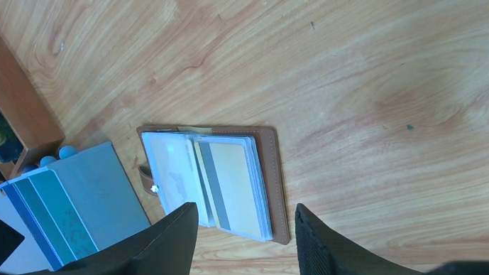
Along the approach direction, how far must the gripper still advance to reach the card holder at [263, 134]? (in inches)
3.4 inches
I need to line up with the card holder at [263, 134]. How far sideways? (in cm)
right 1.2 centimetres
